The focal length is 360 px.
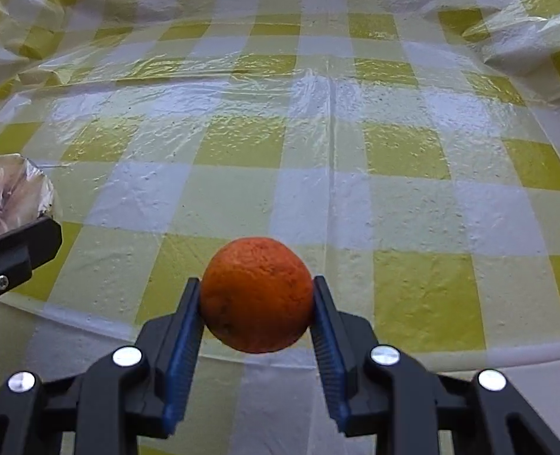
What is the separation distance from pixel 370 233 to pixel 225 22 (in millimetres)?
347

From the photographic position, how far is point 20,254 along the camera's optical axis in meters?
0.103

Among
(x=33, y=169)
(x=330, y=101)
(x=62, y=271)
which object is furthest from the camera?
(x=330, y=101)

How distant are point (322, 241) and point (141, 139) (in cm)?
15.6

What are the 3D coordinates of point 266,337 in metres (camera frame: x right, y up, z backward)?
(-0.004, -0.033, -0.104)

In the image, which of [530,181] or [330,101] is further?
[330,101]

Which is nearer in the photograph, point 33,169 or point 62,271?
point 33,169

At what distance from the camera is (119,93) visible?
300 mm

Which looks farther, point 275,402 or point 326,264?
point 326,264

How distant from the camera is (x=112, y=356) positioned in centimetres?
7.6

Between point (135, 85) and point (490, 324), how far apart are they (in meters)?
0.339

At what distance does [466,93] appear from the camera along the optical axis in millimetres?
283

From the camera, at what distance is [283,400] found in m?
0.140

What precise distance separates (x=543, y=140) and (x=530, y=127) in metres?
0.018

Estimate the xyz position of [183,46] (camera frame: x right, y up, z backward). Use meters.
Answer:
(-0.106, 0.202, -0.358)

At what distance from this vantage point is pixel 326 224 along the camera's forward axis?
7.74 inches

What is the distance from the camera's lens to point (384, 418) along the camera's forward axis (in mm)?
68

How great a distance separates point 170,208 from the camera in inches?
8.16

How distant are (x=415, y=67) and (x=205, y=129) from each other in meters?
0.212

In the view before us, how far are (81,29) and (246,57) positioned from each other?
0.291 m

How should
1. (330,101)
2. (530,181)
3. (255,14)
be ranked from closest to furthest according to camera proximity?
(530,181) → (330,101) → (255,14)

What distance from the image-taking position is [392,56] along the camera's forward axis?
0.325 m

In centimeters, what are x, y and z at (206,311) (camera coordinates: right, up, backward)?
(-2.2, -2.6, -10.6)
